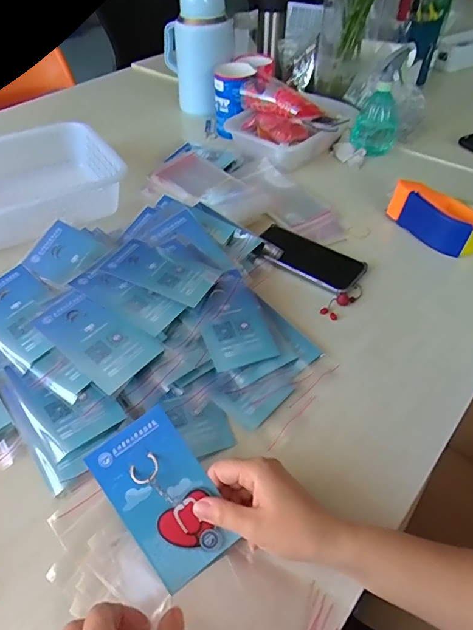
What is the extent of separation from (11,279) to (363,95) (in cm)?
84.5

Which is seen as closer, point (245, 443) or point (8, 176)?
point (245, 443)

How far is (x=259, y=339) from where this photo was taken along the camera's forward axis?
52.1 centimetres

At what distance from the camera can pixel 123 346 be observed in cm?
48.2

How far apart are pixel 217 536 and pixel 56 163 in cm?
76.5

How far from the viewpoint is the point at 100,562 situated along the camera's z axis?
14.55 inches

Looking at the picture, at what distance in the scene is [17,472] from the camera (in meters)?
0.425

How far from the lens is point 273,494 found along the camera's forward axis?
348mm

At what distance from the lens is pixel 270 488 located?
0.351 meters

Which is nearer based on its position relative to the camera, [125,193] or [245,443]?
[245,443]

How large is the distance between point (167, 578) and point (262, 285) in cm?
37.4

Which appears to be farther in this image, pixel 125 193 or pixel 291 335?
pixel 125 193

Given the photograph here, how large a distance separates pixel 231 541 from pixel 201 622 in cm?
6.3

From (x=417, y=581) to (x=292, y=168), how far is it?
708mm

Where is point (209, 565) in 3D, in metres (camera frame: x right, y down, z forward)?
(-0.023, 0.212, 0.368)

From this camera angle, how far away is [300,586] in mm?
367

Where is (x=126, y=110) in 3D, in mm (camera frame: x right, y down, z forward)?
(-284, -529, 1118)

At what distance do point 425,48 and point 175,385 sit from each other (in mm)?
1172

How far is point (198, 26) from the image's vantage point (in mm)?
947

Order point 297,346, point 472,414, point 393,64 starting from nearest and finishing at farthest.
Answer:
point 297,346 < point 393,64 < point 472,414

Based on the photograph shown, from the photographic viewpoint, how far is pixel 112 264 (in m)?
0.551

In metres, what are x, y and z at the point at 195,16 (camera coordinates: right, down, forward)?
(-0.091, -0.659, 0.959)

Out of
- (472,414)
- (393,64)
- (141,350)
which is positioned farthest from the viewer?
(472,414)
